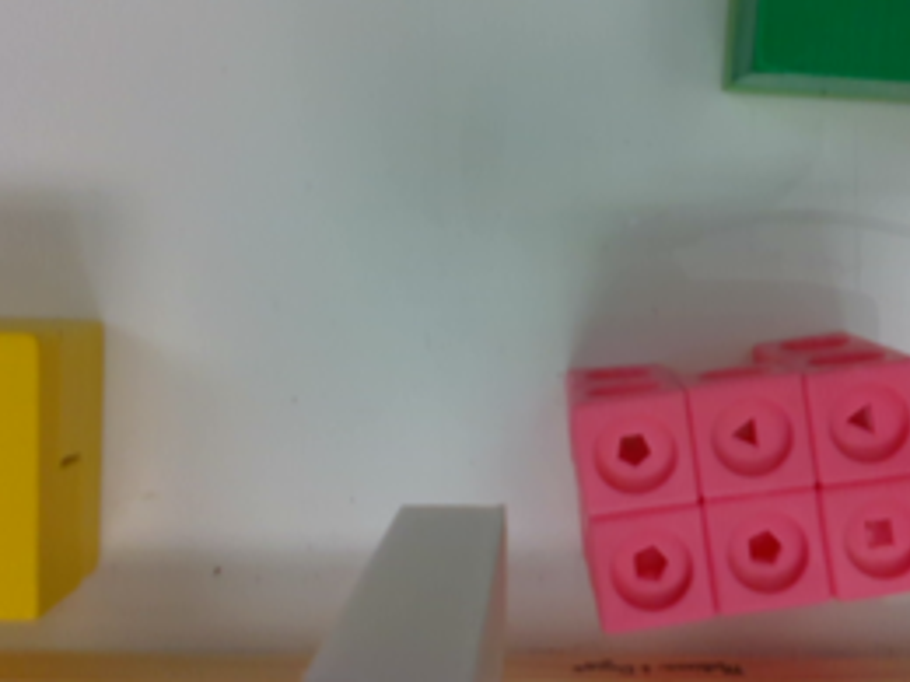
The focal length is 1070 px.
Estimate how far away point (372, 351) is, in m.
0.20
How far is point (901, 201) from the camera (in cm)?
20.2
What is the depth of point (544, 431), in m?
0.20
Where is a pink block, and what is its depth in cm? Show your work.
Location: (883, 522)
Endpoints: (876, 485), (892, 592)
Span in pixels = √((892 − 876)² + (592 − 485)²) = 108 px
True span ≈ 1.6 cm
Distance = focal length × true span ÷ span in pixels = 1070 × 1.6 ÷ 108 = 15.9 cm
